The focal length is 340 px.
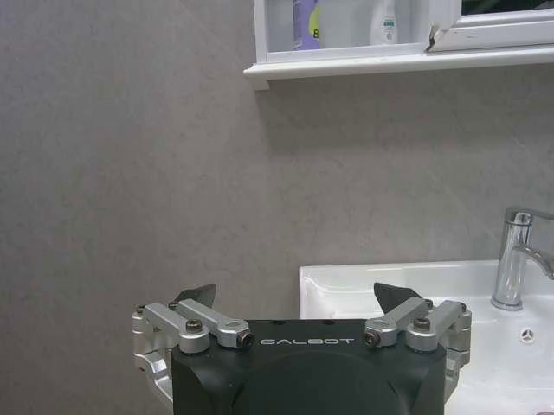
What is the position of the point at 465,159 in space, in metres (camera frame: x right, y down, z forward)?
(0.369, -0.103, 0.670)

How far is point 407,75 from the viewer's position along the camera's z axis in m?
0.65

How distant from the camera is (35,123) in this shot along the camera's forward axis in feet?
2.34

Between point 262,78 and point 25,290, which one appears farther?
point 25,290

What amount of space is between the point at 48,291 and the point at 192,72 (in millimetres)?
597

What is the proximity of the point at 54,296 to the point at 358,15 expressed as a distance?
2.920 feet

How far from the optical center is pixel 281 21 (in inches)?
25.32

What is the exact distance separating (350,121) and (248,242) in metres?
0.32

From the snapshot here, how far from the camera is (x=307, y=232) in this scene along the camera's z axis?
2.348 ft

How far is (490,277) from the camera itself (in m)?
0.68

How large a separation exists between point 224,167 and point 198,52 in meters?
0.23

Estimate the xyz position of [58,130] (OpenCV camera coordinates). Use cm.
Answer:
(-46.3, -17.2, 71.3)

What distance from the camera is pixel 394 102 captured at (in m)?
0.66

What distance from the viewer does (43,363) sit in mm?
818

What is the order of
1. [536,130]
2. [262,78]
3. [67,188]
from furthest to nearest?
[67,188], [536,130], [262,78]

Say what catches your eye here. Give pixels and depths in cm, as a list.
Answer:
- basin (346,281): 69.5 cm

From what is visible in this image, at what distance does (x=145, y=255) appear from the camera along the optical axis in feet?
2.46

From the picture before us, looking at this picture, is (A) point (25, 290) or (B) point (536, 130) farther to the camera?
(A) point (25, 290)
